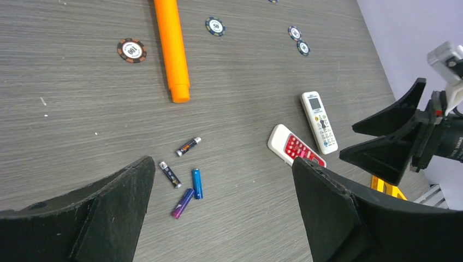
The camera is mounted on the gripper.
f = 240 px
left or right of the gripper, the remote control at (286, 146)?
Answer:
right
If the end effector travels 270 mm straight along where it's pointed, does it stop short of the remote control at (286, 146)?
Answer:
Nope.
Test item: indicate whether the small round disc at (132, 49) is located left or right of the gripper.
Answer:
left
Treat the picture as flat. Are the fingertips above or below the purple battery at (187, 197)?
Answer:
Above.
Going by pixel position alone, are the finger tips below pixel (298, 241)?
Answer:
Nope.
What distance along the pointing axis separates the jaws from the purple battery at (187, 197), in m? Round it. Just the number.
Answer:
0.06
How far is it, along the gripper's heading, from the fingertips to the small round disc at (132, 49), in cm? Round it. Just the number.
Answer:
23
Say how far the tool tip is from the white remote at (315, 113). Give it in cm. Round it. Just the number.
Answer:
38
